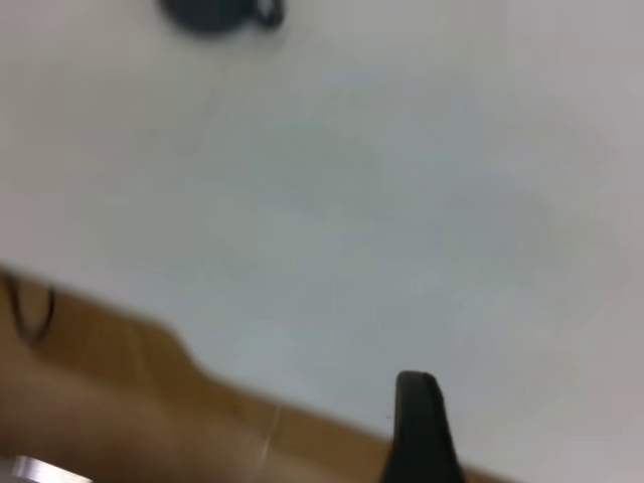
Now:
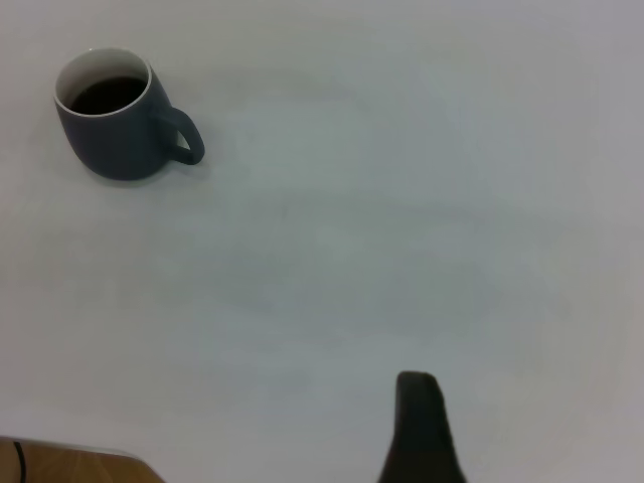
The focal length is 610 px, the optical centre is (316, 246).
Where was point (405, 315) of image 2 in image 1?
[457, 250]
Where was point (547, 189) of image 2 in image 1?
[637, 146]
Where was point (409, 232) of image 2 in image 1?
[480, 166]
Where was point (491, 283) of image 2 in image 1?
[554, 234]
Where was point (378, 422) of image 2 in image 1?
[410, 349]
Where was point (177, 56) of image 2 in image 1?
out of view
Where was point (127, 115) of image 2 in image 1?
out of view
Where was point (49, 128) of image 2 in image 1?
out of view
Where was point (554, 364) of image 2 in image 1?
[600, 328]
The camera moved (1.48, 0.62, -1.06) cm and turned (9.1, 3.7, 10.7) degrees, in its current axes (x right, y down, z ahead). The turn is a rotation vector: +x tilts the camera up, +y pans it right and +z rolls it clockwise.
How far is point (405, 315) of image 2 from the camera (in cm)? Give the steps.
Same point in image 1: (457, 250)
Lens distortion: small
Corrected for the turn = (457, 250) rotated by (-9.1, -3.7, -10.7) degrees = (425, 324)
Disparity in x = 425 − 405 = 20 px
Pixels from centre = 425 − 316 = 109 px
Depth = (focal length × move right − pixels from centre × move ahead) / disparity = (610 × 1.48 − 109 × (-1.06)) / 20 = (902.8 − (-115.54)) / 20 = 1018.34 / 20 = 50.9 cm
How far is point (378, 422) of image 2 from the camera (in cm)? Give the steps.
Same point in image 1: (410, 349)
Lens distortion: small
Corrected for the turn = (410, 349) rotated by (-9.1, -3.7, -10.7) degrees = (400, 434)
Disparity in x = 400 − 378 = 22 px
Pixels from centre = 400 − 316 = 84 px
Depth = (focal length × move right − pixels from centre × move ahead) / disparity = (610 × 1.48 − 84 × (-1.06)) / 22 = (902.8 − (-89.04)) / 22 = 991.84 / 22 = 45.1 cm
